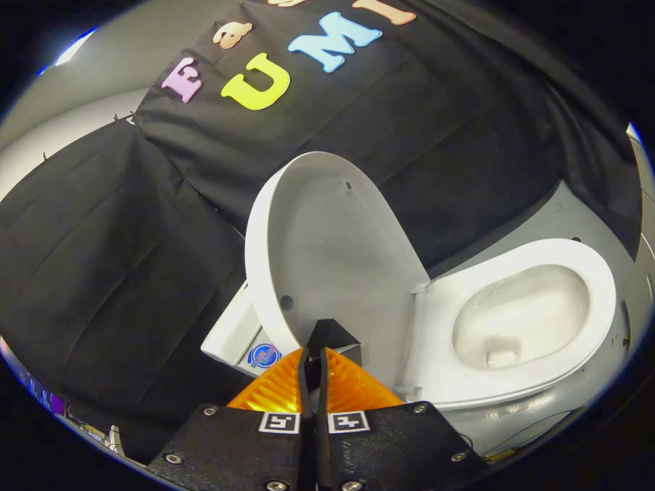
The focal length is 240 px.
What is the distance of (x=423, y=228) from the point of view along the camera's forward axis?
1076 mm

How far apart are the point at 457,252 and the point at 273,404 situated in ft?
4.081

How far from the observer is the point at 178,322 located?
2.788 feet

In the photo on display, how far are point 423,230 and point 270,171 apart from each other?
2.604 ft

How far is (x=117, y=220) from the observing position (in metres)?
0.780

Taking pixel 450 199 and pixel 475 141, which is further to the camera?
pixel 450 199

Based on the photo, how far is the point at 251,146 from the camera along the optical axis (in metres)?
0.996

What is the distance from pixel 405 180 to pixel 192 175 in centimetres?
103.4

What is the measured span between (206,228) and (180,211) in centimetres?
17.2

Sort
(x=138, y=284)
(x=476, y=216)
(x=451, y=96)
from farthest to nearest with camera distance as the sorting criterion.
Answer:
(x=476, y=216), (x=138, y=284), (x=451, y=96)

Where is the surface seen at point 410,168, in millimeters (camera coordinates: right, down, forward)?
(356, -376, 923)

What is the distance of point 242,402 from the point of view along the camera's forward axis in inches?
3.06

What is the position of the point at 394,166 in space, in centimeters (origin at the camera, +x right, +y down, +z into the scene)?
(28.5, -38.7, 93.7)

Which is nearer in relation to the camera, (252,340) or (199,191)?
(252,340)

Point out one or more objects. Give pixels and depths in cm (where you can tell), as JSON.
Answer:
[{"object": "seat", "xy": [598, 291]}, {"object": "small round blue sticker", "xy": [264, 356], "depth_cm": 28.9}, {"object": "black cloth wall", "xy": [138, 218], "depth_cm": 85.8}, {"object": "toilet bowl", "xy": [519, 323]}]

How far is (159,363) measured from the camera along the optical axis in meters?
0.726

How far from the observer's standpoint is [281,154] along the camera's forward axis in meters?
1.002

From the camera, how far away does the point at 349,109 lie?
2.770ft
